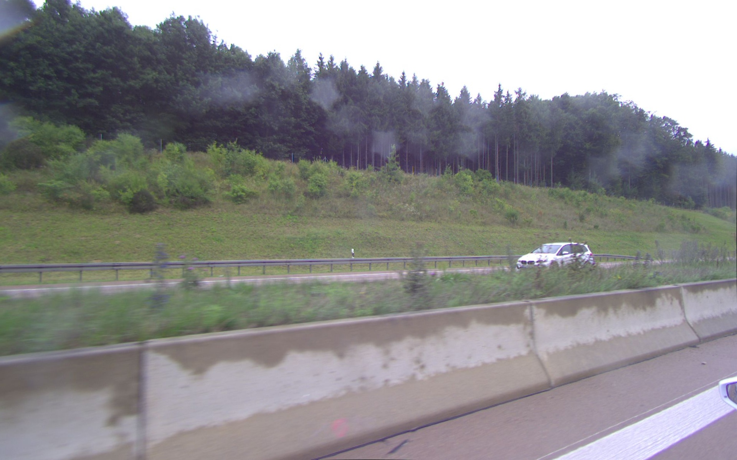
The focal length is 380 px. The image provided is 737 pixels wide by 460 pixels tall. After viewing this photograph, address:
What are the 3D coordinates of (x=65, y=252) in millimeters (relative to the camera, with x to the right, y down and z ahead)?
(-16763, 1023, 20689)

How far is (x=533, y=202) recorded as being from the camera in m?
60.4

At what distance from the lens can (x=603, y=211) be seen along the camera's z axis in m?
66.3

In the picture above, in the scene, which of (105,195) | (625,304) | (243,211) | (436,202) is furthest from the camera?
(436,202)

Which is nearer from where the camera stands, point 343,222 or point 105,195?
point 105,195

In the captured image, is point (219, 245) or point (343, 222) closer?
point (219, 245)

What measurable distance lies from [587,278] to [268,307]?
4308mm

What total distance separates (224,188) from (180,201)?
4.87m

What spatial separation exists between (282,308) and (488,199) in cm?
5129

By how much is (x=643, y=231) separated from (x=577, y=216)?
1369cm

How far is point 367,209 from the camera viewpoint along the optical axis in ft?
125

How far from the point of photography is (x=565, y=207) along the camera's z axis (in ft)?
203

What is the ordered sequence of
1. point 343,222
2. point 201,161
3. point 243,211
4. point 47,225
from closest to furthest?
point 47,225 → point 243,211 → point 343,222 → point 201,161

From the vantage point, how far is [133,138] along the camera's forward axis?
3434cm

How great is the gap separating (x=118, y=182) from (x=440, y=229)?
1107 inches

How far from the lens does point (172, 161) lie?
100 feet

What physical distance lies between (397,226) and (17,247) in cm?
2696

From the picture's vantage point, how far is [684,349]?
5073 millimetres

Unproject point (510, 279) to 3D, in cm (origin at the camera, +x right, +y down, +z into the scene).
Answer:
(197, 63, 534)

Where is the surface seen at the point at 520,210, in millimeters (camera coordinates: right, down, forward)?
(21243, -3039, 53724)

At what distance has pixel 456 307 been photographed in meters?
3.50

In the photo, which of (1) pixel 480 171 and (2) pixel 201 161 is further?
(1) pixel 480 171

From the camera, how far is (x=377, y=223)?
1413 inches
